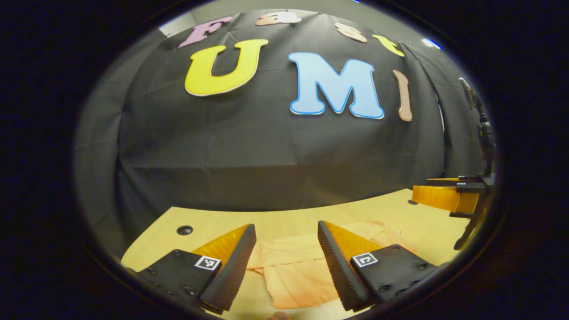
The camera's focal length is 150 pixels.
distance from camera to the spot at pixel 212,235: 14 inches.
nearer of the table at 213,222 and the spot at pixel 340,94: The table at 213,222.
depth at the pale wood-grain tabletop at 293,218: 19 inches.
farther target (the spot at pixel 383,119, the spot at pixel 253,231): The spot at pixel 383,119.
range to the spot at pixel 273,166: 19 inches.
